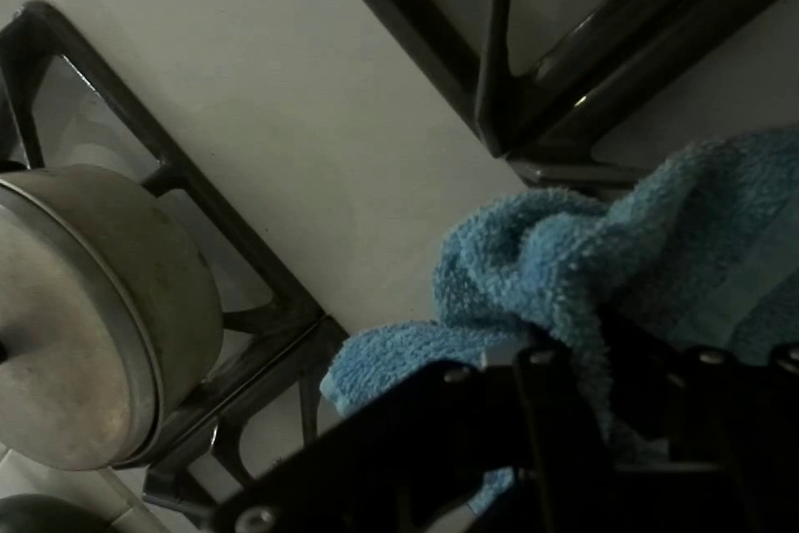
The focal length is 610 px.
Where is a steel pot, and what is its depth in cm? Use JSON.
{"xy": [72, 317], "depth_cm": 26.5}
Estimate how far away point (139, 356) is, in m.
0.273
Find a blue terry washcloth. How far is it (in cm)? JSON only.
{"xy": [797, 234], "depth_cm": 14.6}
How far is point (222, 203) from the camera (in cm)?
33.6
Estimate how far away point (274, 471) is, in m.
0.094
